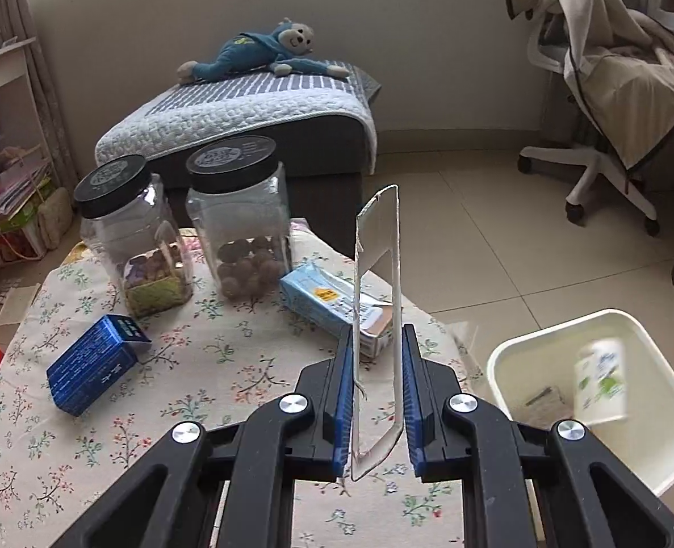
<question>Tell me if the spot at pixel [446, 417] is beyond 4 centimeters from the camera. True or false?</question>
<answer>True</answer>
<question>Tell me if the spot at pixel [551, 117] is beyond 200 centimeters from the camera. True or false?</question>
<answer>False</answer>
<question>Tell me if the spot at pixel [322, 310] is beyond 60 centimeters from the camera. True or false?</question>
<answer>False</answer>
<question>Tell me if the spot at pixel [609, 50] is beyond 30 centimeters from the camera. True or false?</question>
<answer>True</answer>
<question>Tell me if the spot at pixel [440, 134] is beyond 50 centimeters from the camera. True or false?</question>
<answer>True</answer>
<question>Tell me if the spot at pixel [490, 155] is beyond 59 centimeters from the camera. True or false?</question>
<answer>True</answer>
